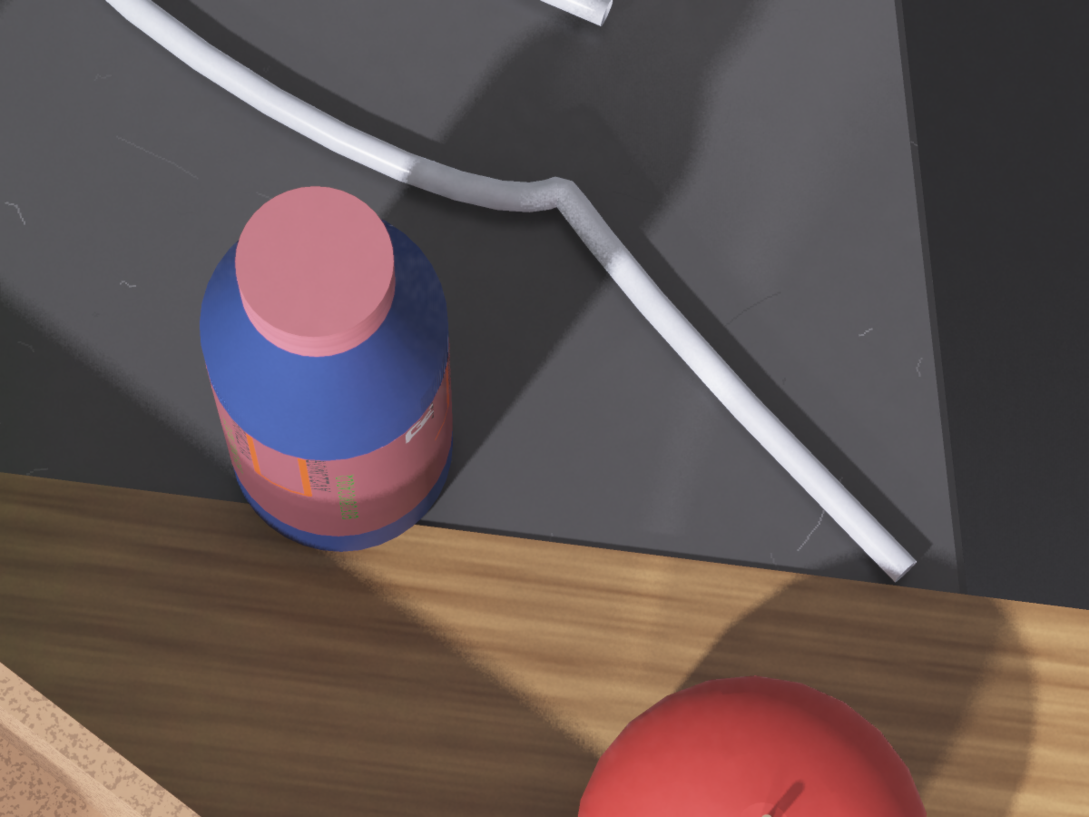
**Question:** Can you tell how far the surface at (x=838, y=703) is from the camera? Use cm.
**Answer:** 75.1 cm

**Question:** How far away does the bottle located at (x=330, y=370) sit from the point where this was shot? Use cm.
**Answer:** 70.3 cm

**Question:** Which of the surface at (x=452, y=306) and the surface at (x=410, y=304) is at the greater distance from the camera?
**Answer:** The surface at (x=452, y=306)

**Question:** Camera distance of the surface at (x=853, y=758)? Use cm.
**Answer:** 73.6 cm

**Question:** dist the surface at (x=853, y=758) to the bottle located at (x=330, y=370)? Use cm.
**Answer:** 13.4 cm

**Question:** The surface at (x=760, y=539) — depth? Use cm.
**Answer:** 81.3 cm

